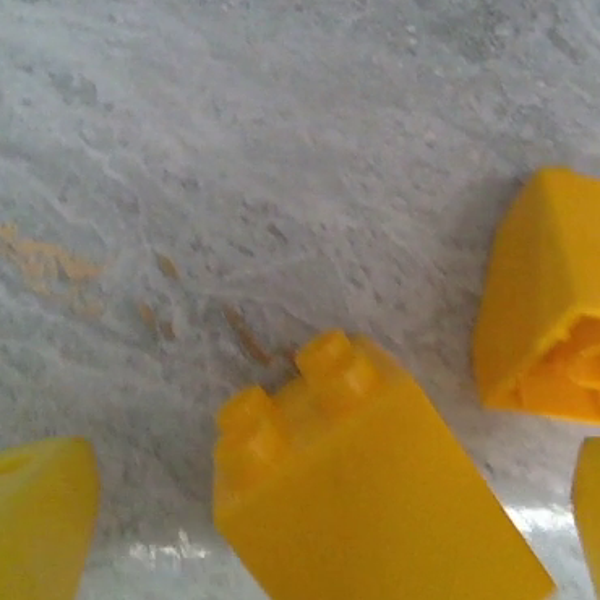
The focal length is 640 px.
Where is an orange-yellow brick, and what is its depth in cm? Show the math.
Location: (352, 501)
Opposite edges: (263, 587), (461, 448)
Size in pixels = √((461 - 263)² + (587 - 448)²) = 242 px
Actual size ≈ 3.2 cm
Distance = focal length · actual size / size in pixels = 640 · 3.2 / 242 = 8.5 cm
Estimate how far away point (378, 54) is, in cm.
11.3
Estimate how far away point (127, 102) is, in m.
0.106
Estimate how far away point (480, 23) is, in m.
0.115
